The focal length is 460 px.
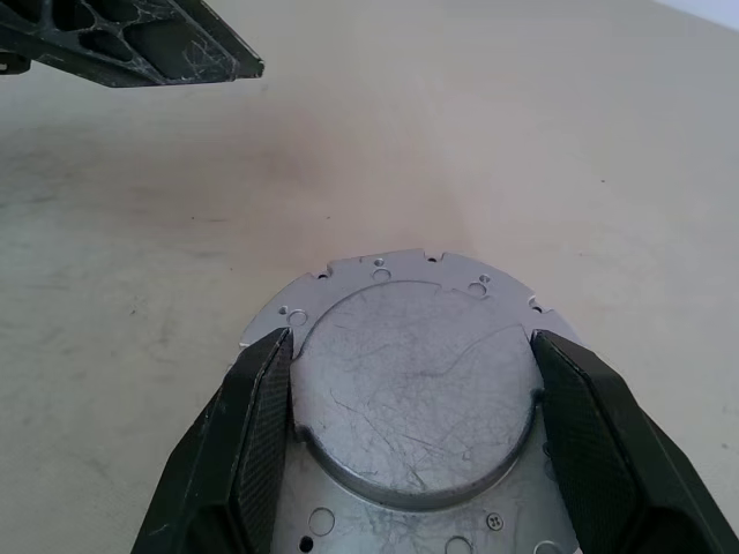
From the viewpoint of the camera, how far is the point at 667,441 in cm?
6.9

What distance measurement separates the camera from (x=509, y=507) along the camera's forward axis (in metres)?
0.081

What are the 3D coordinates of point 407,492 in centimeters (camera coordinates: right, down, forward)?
(0.8, 3.9, 7.9)

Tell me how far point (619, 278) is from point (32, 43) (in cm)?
18.2

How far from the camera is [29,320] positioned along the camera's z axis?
0.143 metres

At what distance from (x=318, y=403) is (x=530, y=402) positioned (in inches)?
1.70

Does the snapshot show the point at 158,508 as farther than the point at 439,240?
No

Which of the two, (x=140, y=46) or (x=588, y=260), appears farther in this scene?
(x=588, y=260)

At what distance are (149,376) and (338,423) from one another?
72 mm

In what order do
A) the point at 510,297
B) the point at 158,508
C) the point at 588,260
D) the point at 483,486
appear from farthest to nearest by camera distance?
the point at 588,260, the point at 510,297, the point at 483,486, the point at 158,508

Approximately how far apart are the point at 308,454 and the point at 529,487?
4.2cm

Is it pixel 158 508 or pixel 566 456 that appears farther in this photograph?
pixel 566 456

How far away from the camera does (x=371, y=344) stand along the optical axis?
0.100 m

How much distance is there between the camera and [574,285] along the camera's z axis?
6.28 inches

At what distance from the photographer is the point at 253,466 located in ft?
0.227

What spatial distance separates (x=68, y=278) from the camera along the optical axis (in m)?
0.157

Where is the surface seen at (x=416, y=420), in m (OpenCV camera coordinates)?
(0.010, 0.029, 0.089)

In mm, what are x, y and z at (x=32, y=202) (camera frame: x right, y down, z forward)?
(-134, -28, 183)

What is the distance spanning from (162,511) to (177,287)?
4.22 inches

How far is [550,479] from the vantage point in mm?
85

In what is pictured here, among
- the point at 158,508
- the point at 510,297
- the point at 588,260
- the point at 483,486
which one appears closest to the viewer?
the point at 158,508

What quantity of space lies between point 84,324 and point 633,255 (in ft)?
0.633

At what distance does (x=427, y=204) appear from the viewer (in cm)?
18.6
